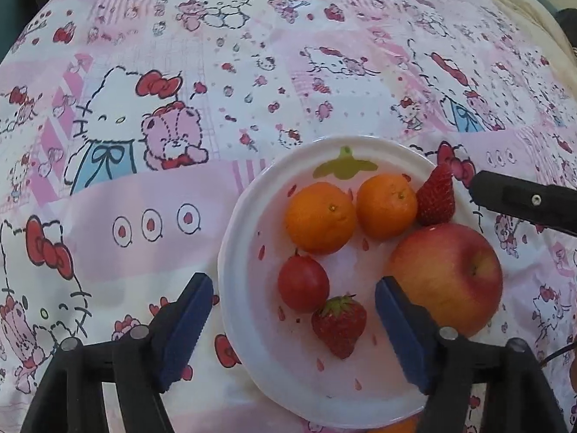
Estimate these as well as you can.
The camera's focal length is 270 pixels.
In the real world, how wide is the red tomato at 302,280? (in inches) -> About 1.1 in.
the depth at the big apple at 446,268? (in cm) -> Approximately 11.9 cm.
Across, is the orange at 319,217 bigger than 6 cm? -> no
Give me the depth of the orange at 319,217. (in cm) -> I'd estimate 15.0 cm.
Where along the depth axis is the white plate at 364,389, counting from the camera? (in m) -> 0.141 m or so.
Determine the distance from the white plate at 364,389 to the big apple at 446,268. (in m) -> roughly 0.096 m
